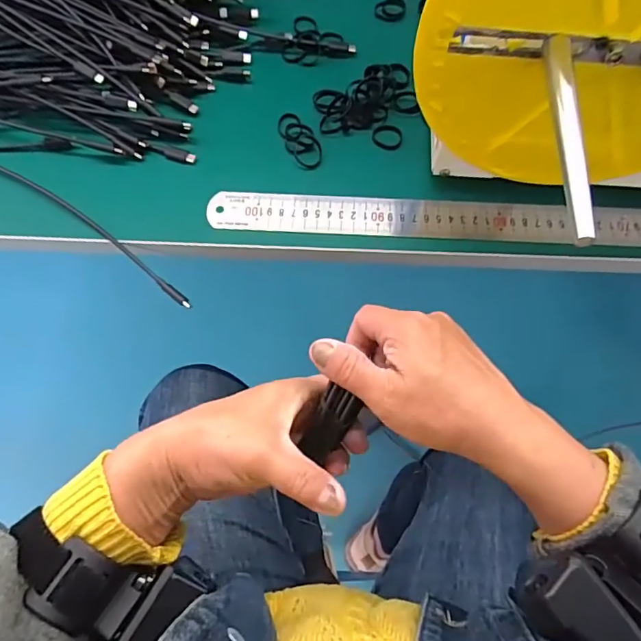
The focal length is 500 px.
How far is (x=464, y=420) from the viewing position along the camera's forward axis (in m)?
0.239

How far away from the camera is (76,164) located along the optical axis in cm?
43.6

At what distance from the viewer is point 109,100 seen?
0.445 metres

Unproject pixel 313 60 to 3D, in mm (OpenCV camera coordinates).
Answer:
(-7, -258, 492)

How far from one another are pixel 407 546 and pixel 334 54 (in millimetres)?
510

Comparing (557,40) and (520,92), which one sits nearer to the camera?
(557,40)

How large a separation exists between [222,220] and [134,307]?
1.105 m

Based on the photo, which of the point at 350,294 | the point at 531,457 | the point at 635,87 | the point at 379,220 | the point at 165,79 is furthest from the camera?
the point at 350,294

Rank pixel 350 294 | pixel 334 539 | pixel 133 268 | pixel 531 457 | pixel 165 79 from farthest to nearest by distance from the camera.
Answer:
1. pixel 350 294
2. pixel 133 268
3. pixel 334 539
4. pixel 165 79
5. pixel 531 457

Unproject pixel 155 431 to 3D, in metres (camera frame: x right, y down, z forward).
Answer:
(-0.088, 0.059, 0.263)

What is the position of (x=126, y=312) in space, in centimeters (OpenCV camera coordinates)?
(-56.7, -2.3, 144.7)

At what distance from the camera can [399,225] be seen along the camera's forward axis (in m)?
0.406

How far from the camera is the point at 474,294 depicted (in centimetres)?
149.3

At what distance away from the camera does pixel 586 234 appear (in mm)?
204

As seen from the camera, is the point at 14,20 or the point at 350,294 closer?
the point at 14,20

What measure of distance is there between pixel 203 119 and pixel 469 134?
0.258 metres

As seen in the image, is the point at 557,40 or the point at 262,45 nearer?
the point at 557,40

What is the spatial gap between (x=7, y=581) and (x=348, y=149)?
15.42 inches

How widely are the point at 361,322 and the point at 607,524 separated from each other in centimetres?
15.6

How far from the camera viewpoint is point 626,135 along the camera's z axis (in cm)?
29.9

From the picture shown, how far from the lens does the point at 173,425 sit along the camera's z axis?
26.2 centimetres

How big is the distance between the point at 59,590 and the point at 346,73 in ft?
1.555

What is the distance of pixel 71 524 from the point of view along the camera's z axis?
247 mm
